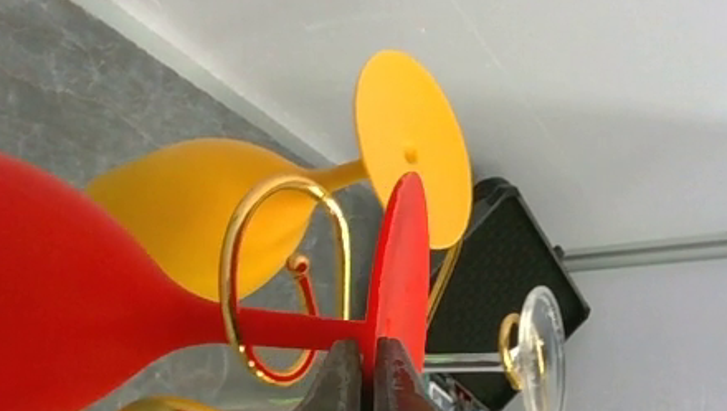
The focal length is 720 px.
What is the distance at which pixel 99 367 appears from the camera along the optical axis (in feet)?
0.52

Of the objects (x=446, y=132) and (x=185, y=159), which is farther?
(x=185, y=159)

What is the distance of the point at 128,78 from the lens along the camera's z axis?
58.7 centimetres

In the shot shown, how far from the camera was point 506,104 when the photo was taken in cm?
71.3

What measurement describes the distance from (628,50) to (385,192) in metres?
0.45

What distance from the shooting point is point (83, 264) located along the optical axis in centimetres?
15.9

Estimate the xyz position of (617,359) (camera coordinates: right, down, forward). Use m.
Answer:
(0.367, 0.222, 1.007)

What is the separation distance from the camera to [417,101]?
27.6 cm

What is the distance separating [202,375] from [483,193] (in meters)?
0.37

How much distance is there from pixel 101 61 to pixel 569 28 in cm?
37.6

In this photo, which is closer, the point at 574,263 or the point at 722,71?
the point at 722,71

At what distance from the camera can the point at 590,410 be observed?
999 millimetres

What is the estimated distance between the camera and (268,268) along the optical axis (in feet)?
1.01

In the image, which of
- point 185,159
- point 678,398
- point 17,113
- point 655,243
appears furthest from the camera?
point 655,243

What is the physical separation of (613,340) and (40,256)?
0.98m

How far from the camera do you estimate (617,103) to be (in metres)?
0.69

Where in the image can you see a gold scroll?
(285, 279)

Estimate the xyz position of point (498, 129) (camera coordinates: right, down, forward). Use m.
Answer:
(0.143, -0.080, 0.761)
